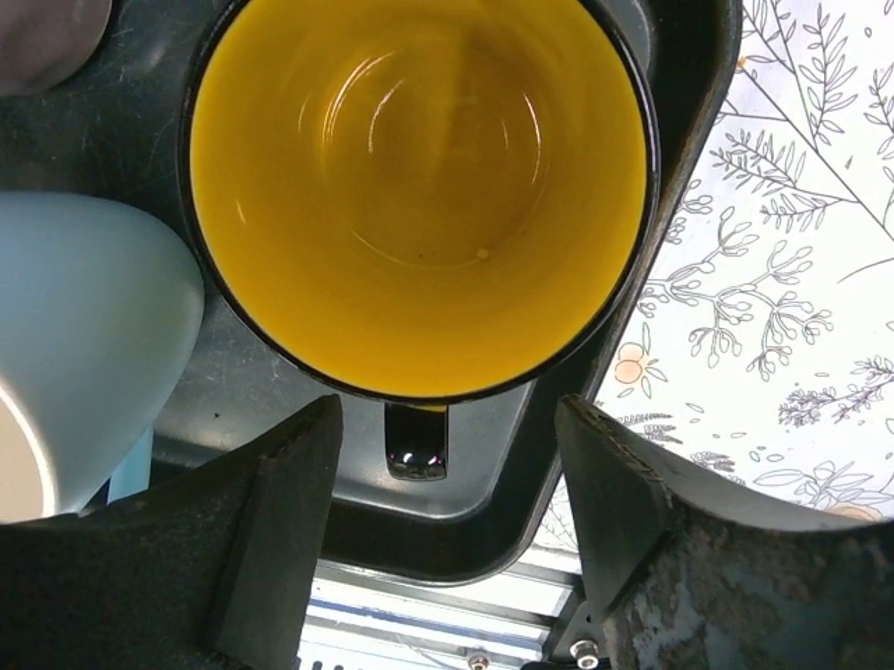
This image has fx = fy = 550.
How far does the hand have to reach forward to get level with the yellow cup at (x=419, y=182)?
3 in.
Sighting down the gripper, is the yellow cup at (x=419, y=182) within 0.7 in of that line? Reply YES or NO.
NO.
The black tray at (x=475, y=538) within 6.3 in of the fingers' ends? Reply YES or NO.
YES.
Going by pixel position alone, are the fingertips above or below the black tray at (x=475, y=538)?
Above.
